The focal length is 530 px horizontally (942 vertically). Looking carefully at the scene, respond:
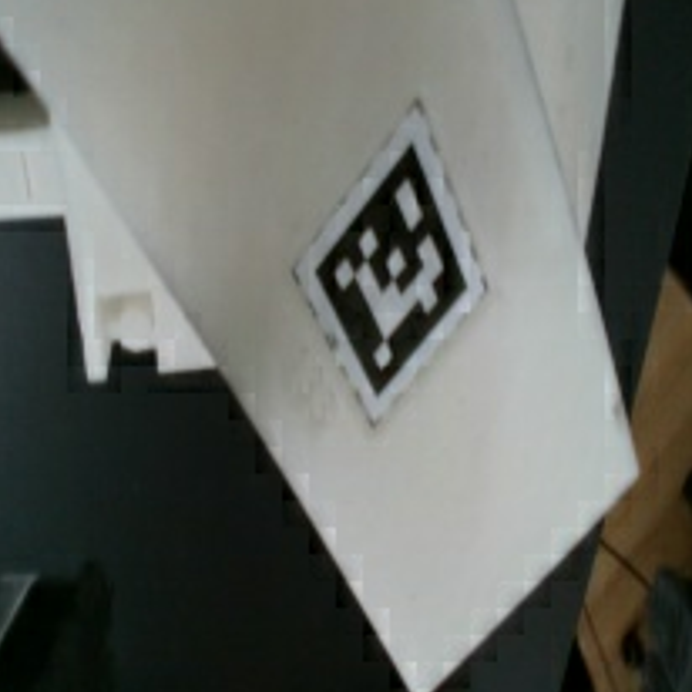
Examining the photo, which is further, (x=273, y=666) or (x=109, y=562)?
(x=273, y=666)

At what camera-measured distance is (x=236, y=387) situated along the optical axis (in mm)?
91

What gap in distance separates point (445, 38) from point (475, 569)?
0.218 ft

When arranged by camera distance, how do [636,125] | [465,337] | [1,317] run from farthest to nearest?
[636,125] → [1,317] → [465,337]

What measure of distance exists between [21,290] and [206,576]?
0.139 m

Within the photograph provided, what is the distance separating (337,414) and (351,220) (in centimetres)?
2.2

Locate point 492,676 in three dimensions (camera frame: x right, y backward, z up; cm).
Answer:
(11.4, -42.0, -14.6)

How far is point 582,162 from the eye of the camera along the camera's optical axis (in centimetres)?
12.7

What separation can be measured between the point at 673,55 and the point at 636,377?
0.396 ft

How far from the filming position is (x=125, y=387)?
27.5cm

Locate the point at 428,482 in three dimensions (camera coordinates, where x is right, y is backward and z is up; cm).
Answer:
(1.6, -10.7, -1.5)

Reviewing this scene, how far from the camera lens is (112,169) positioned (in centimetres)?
7.6

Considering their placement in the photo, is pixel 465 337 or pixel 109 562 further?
pixel 109 562

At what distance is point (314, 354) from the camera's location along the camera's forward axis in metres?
0.092

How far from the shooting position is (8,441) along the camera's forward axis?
27.0 centimetres

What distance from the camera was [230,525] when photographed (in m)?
0.318

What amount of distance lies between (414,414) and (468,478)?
0.016 meters

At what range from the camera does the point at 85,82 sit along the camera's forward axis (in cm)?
7.2

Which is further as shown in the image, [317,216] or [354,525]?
[354,525]

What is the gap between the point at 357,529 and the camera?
0.349 feet

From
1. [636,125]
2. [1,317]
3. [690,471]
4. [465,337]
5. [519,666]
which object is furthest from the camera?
[690,471]

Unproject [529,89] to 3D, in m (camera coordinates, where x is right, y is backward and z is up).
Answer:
(0.029, -0.085, 0.023)
